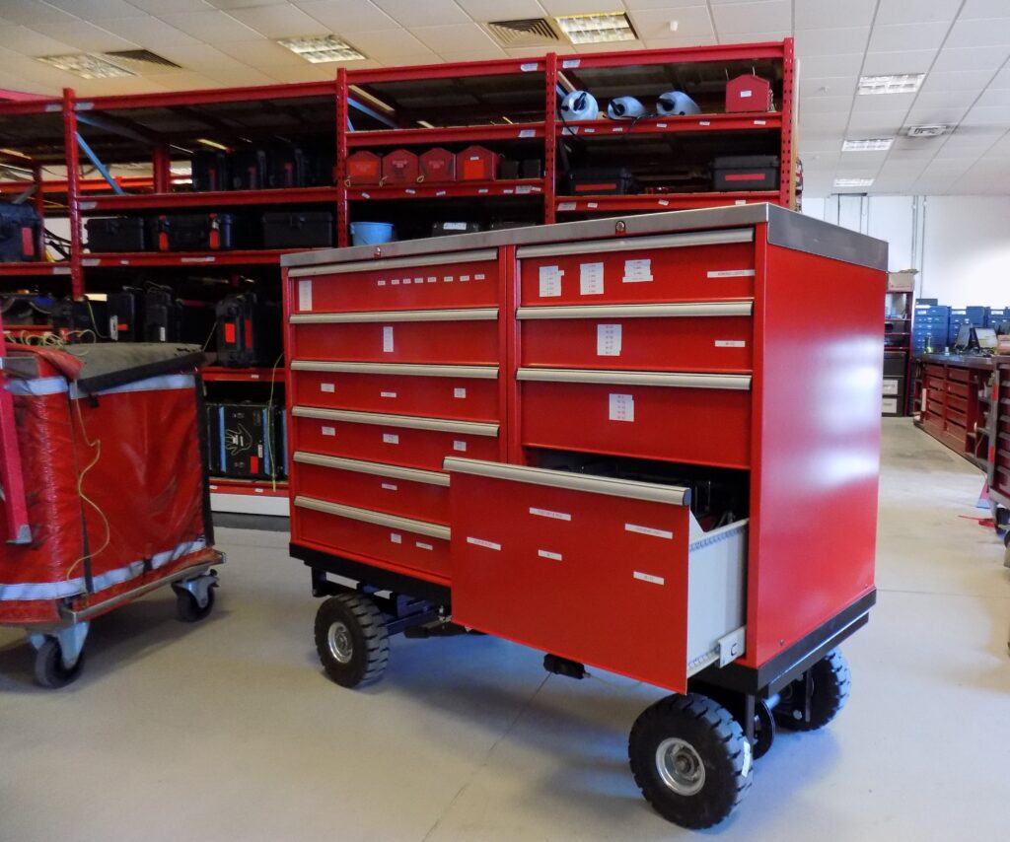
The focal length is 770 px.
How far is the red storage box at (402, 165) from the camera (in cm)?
483.6
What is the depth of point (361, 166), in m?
4.871
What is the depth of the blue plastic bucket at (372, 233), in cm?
483.6
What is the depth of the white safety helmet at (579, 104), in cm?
470.3
